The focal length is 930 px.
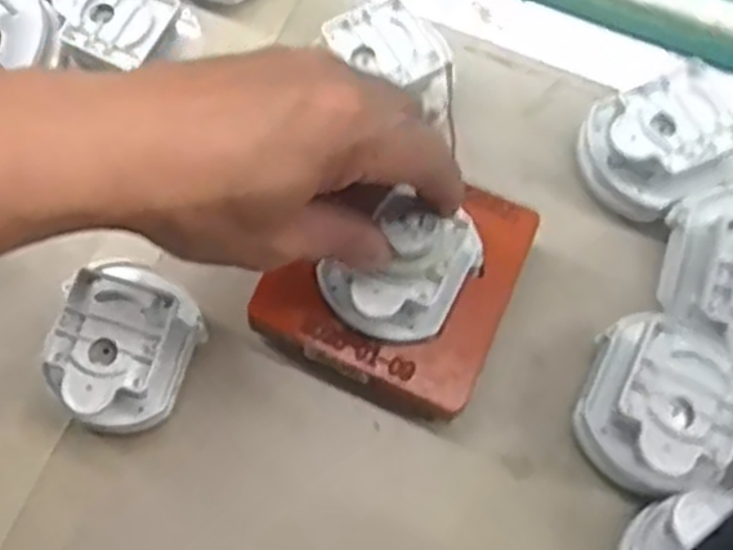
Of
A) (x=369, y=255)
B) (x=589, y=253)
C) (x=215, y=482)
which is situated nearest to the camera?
(x=369, y=255)

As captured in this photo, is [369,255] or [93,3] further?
[93,3]

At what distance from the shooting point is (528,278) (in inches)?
17.44

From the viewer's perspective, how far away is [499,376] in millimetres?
427

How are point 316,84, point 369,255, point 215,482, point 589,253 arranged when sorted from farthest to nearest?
point 589,253, point 215,482, point 369,255, point 316,84

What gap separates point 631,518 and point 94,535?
0.219 meters

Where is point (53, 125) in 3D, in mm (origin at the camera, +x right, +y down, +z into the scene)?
(-95, -45, 269)

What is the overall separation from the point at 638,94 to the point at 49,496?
31.0 cm

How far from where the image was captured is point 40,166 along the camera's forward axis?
10.47 inches

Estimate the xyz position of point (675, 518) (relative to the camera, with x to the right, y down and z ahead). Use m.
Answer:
(0.116, 0.092, 0.380)

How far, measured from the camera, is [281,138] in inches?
11.32

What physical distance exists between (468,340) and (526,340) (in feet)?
0.139

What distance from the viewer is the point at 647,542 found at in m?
0.383

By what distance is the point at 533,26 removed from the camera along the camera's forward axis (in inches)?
19.36

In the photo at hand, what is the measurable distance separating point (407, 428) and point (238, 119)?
181mm

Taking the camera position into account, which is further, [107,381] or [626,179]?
[626,179]

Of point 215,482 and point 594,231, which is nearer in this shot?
point 215,482

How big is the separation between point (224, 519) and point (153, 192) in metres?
0.169

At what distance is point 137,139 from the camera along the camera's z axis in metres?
0.276

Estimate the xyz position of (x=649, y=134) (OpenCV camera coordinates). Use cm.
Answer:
(12.1, -6.1, 41.4)

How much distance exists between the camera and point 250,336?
16.63 inches

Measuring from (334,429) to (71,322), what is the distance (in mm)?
122

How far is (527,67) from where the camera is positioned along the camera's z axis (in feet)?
1.583
